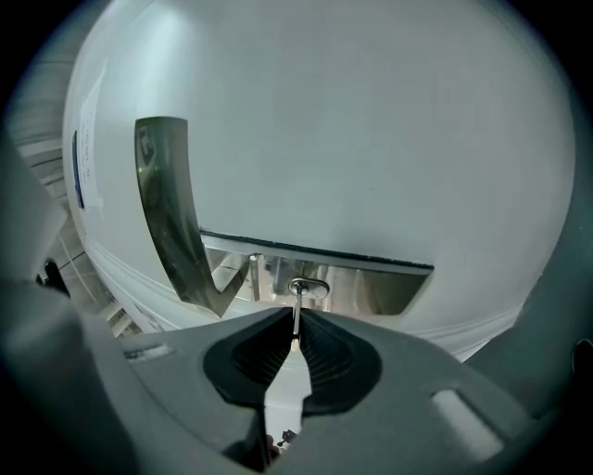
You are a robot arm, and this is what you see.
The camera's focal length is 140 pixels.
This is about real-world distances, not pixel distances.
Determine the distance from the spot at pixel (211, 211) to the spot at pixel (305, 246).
Approx. 10.2 centimetres.
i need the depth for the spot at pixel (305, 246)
Approx. 12.6 centimetres.
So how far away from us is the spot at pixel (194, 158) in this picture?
Approx. 10.6 centimetres.
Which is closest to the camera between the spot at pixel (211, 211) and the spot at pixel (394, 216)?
The spot at pixel (394, 216).
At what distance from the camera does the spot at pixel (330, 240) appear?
Approx. 12.2 centimetres.
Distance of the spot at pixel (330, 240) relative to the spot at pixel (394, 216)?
Approx. 5.9 centimetres.
